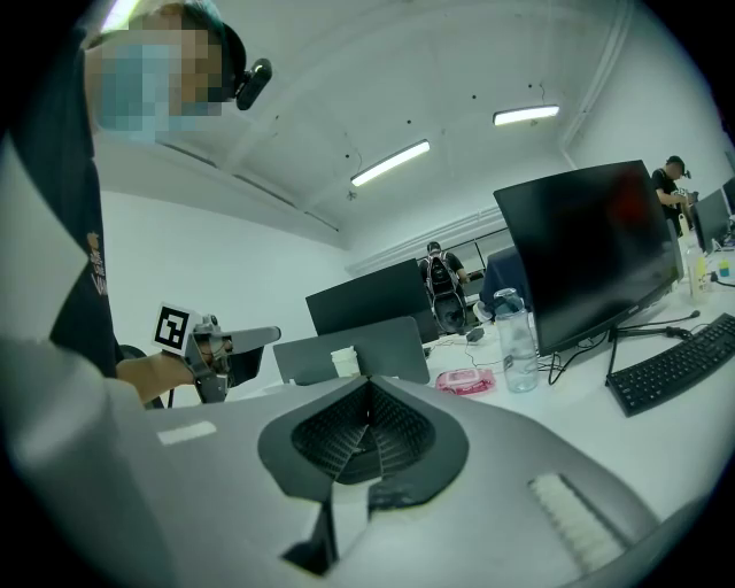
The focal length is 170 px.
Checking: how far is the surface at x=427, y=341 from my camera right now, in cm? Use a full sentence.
The estimated depth of the surface at x=427, y=341 from the camera is 69.3 cm.

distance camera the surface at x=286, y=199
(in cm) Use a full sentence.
From the lens, the surface at x=286, y=199 is about 267.7 cm away.

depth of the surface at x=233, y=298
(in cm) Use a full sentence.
The range from the camera to the surface at x=233, y=298 is 151.9 cm.

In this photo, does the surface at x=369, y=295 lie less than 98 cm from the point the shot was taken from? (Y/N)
Y

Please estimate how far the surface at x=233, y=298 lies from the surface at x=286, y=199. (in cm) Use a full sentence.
The Euclidean distance from the surface at x=233, y=298 to the surface at x=286, y=199 measures 204.9 cm.

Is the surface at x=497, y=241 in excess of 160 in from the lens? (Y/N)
N

